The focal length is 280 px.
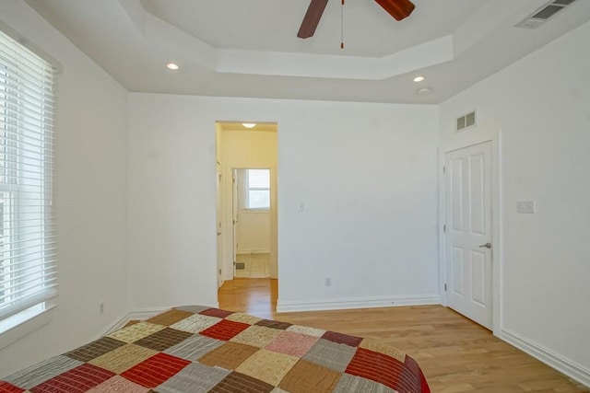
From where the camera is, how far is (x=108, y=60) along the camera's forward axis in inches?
101

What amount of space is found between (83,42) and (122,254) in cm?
211

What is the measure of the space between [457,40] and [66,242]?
3.70 m

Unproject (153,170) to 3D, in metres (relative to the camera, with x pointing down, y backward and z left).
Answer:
(-0.31, -3.37, 1.68)

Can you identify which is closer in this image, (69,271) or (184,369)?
(184,369)

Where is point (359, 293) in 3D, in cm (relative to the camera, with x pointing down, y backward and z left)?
(125, -366, -83)

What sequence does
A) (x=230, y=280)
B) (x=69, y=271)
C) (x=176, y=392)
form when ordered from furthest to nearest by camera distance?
(x=230, y=280) > (x=69, y=271) > (x=176, y=392)

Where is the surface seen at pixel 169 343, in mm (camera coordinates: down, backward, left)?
(705, -1355, 601)

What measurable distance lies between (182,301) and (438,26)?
389cm

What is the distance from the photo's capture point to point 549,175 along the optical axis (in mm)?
2350

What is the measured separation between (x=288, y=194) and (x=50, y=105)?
2.35 meters

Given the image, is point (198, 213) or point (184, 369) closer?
point (184, 369)

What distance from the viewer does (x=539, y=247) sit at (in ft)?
7.99

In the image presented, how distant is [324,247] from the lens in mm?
3621

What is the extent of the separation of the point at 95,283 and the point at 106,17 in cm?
223

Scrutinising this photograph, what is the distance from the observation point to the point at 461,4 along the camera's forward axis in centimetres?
217

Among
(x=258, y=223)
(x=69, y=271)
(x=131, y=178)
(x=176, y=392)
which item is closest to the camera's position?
(x=176, y=392)

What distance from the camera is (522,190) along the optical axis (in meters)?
2.59

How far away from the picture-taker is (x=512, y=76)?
268cm

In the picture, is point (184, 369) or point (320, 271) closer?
point (184, 369)

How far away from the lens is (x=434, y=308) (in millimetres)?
3582

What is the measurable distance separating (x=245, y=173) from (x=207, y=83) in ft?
15.7

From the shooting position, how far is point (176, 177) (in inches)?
134
